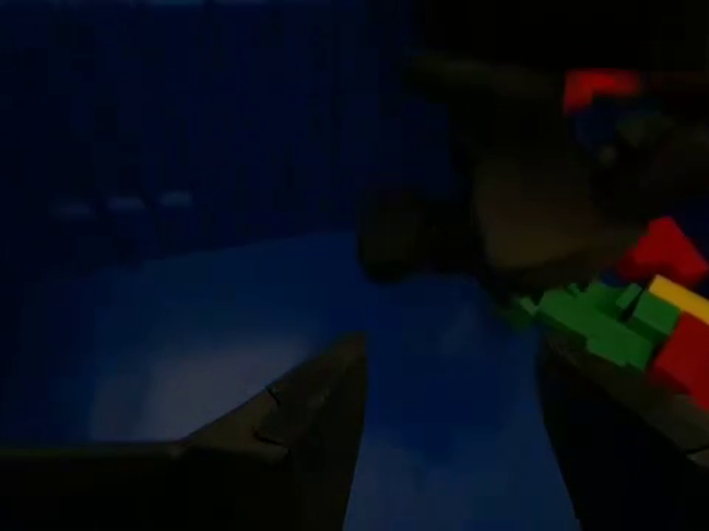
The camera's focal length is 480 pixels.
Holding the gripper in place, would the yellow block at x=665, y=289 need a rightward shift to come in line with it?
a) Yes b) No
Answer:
b) No
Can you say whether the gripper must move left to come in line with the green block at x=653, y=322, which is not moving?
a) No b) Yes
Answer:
a) No
